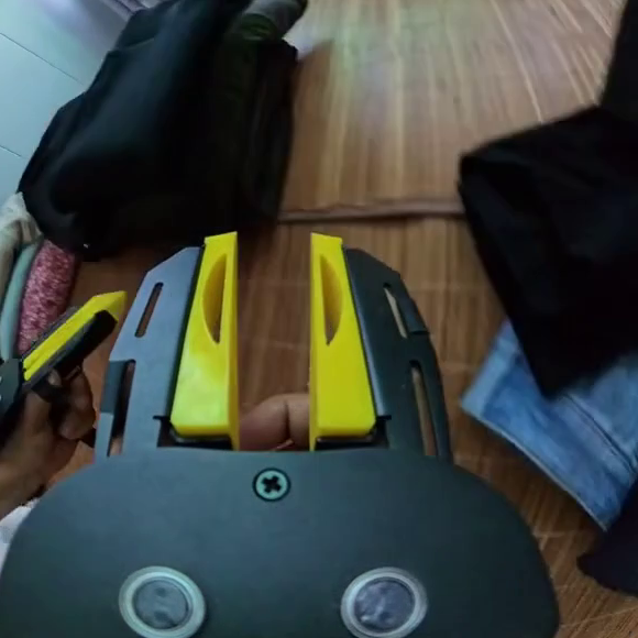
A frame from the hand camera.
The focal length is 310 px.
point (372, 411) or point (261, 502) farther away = point (372, 411)
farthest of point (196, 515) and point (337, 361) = point (337, 361)
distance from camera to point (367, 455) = 57 mm
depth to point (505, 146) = 190 mm
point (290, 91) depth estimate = 344 mm
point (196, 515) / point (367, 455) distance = 33 mm
